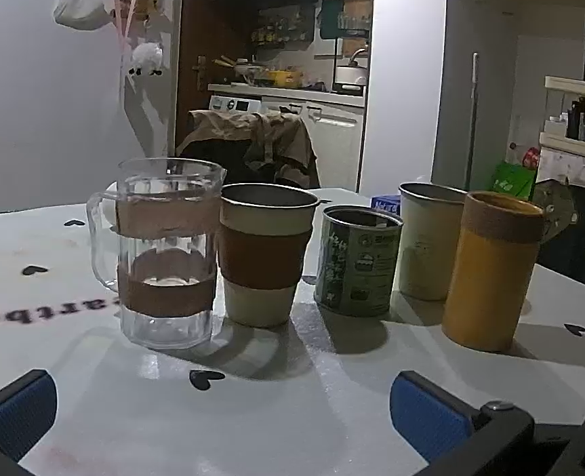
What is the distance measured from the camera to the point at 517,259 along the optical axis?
365mm

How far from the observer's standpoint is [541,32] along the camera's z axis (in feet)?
6.114

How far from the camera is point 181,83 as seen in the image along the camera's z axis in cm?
335.1

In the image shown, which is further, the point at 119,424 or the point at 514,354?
the point at 514,354

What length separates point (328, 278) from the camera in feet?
1.430

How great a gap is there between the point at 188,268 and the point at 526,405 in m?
0.256

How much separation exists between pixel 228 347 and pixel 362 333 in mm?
113

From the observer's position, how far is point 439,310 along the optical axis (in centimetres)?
45.8

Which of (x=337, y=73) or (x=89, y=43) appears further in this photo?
(x=337, y=73)

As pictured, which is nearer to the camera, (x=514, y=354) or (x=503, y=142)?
(x=514, y=354)

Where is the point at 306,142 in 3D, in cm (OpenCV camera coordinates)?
(4.7, -29.4, 154.1)

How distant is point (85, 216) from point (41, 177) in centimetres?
65.7

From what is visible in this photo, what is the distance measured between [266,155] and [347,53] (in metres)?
1.468

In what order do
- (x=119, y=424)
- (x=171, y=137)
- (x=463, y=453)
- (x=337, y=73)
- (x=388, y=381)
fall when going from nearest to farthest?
(x=463, y=453) < (x=119, y=424) < (x=388, y=381) < (x=171, y=137) < (x=337, y=73)

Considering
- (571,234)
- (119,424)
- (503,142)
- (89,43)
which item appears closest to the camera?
(119,424)

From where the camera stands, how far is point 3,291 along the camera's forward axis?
0.395m

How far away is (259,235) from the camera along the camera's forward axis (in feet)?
1.200

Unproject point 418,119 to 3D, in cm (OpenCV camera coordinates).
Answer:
(50.6, -46.5, 192.4)

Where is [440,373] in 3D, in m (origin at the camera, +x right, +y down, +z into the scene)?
(0.111, 0.098, 0.351)

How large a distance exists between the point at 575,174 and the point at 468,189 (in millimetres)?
518

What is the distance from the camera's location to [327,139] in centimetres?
239.1

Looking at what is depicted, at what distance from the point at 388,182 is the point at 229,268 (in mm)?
1796

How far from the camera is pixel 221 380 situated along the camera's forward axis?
31.7 cm
